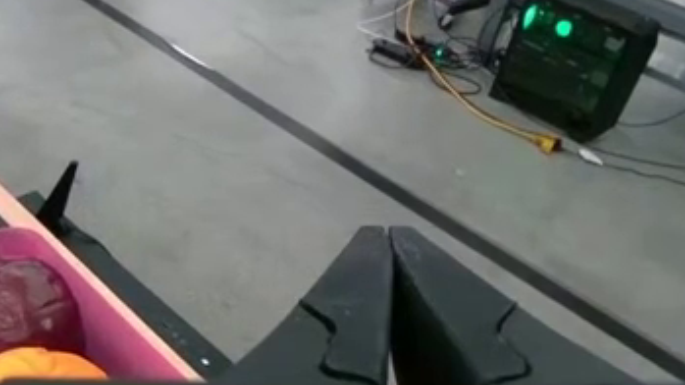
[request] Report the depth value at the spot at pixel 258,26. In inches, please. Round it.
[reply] The camera is 112in from the spot at pixel 258,26.
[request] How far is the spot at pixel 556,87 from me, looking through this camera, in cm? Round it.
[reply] The depth is 264cm.
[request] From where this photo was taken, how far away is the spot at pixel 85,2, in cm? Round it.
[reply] Close to 265cm.
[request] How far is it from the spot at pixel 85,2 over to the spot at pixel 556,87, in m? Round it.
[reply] 2.02m
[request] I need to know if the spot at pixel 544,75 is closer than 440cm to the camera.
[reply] Yes.
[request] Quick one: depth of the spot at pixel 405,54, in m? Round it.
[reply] Around 2.88m.
